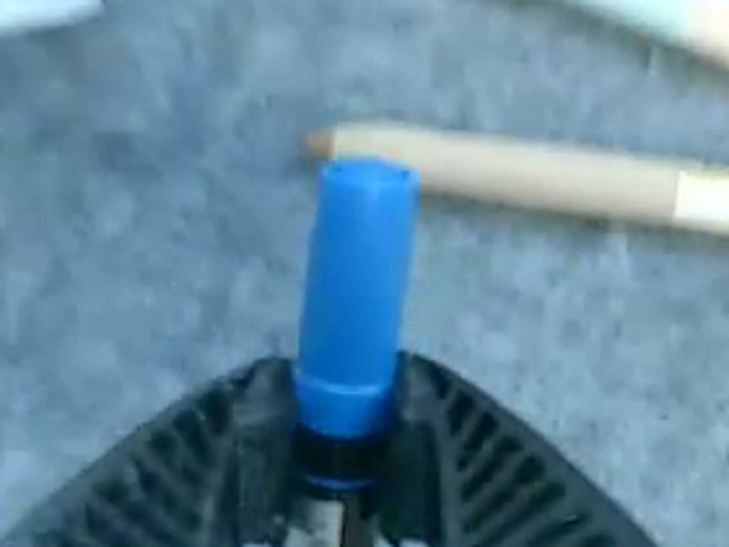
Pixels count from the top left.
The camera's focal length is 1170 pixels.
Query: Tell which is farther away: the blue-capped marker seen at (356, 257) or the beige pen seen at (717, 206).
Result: The more distant is the beige pen.
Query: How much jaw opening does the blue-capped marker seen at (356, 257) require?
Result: I'd estimate 0.4 inches.
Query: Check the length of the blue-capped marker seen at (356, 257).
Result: I'd guess 1.2 inches.
